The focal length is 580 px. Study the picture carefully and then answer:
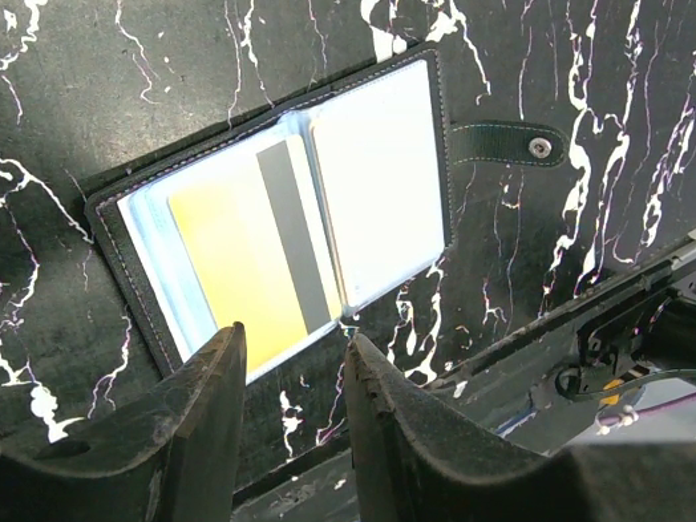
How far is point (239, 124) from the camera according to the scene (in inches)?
8.01

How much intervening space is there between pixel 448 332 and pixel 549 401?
16.4 centimetres

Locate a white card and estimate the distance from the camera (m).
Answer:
(383,190), 0.244 m

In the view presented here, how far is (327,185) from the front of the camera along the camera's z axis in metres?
0.22

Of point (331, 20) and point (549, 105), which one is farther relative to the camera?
point (549, 105)

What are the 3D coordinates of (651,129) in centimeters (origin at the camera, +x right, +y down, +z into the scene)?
(19.7, -8.6, 39.0)

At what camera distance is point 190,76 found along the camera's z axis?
0.19 metres

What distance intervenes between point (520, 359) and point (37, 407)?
30.1 cm

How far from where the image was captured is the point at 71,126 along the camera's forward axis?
0.17m

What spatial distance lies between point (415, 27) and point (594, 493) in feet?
0.76

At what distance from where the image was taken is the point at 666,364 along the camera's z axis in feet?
1.54

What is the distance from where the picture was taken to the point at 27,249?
17.2 cm

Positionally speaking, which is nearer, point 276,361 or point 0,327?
point 0,327

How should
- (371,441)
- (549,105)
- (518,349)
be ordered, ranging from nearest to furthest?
(371,441)
(549,105)
(518,349)

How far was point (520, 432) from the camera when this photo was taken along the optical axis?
43.1cm

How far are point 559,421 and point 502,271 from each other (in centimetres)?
19.2

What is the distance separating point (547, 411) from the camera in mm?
447

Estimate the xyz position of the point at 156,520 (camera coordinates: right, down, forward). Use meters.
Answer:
(-0.021, 0.028, 0.059)
